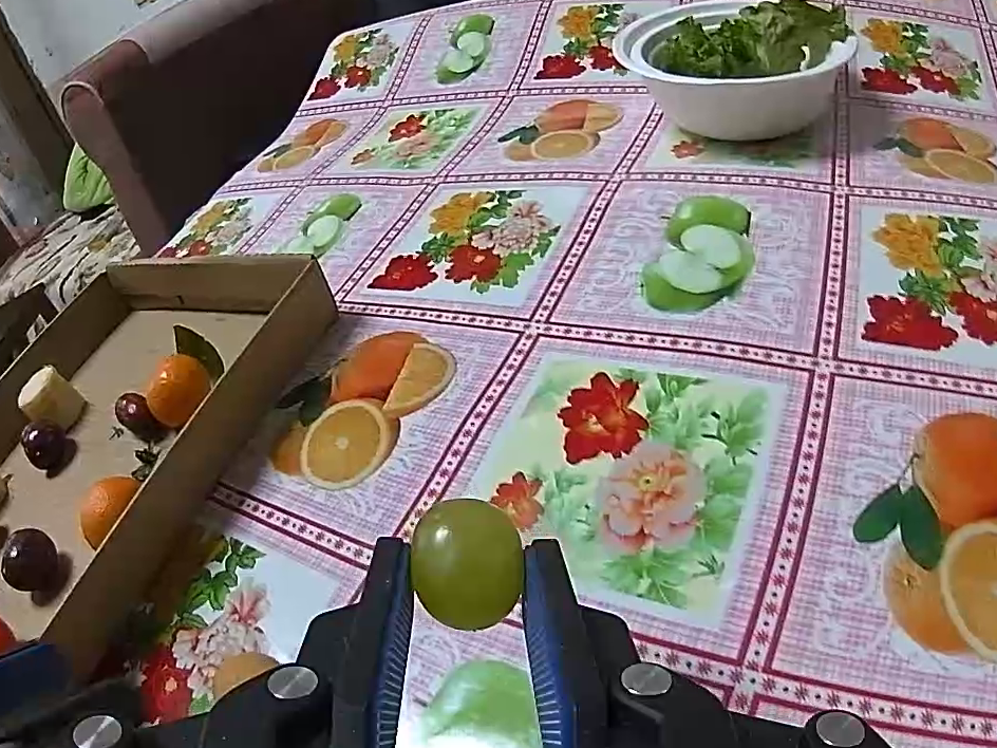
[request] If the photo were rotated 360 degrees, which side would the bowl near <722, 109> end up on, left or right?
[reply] right
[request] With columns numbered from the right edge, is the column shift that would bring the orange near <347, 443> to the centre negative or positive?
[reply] negative
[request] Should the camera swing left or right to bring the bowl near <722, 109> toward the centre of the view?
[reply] right
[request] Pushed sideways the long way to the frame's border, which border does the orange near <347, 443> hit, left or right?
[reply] right
